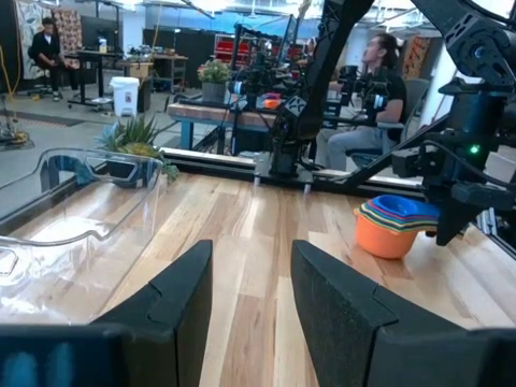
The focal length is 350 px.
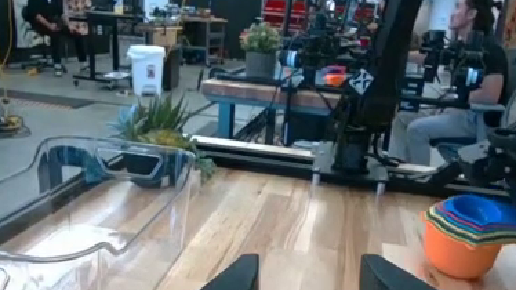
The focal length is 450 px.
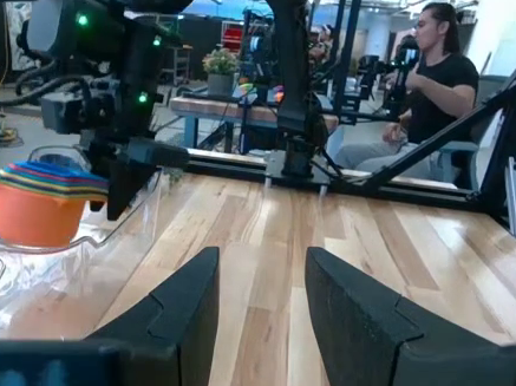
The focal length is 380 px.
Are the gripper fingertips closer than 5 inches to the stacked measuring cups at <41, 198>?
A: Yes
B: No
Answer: B
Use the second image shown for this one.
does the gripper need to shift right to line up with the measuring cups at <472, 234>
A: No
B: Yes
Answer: B
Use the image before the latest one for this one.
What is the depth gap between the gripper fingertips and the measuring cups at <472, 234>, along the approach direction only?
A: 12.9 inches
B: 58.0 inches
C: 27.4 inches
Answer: A
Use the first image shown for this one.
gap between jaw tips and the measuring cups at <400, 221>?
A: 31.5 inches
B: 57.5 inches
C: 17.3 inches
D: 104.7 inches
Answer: C
